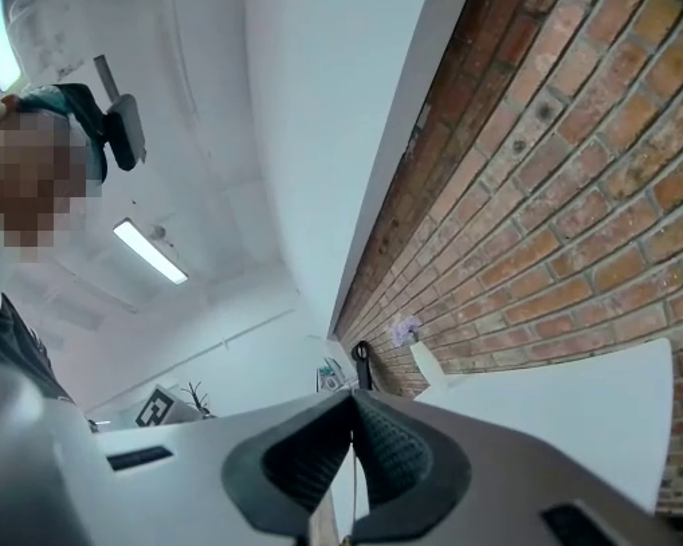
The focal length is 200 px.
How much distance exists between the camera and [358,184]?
61.4 centimetres

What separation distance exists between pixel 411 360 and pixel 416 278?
569mm

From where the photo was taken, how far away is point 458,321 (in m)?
0.626

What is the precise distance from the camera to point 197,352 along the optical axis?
8.907 feet

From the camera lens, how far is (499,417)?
1.051 feet

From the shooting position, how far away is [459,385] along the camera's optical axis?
601mm

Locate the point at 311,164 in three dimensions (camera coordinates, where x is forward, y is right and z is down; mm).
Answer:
(869, -135, -493)

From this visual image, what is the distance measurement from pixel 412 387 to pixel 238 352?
268.7 cm

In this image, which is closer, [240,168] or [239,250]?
[240,168]

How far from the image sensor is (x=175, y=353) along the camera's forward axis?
8.669ft

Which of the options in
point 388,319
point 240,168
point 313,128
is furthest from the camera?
point 240,168

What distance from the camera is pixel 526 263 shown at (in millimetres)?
361

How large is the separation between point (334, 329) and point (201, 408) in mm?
2274

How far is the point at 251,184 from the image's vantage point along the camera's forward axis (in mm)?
2200

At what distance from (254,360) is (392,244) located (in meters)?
2.873

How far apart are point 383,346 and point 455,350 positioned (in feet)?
2.457

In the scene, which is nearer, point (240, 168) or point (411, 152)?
point (411, 152)

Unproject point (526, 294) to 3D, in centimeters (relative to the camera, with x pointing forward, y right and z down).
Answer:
(37.7, 44.1, 4.3)

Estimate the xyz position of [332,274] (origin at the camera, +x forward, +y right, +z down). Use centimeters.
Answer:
(126.7, -5.9, 0.8)

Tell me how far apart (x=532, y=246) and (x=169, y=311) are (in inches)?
171.71

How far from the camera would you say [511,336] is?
441 mm

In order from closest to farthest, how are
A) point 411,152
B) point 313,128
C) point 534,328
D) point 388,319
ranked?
1. point 534,328
2. point 411,152
3. point 313,128
4. point 388,319

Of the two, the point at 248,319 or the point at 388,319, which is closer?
the point at 388,319
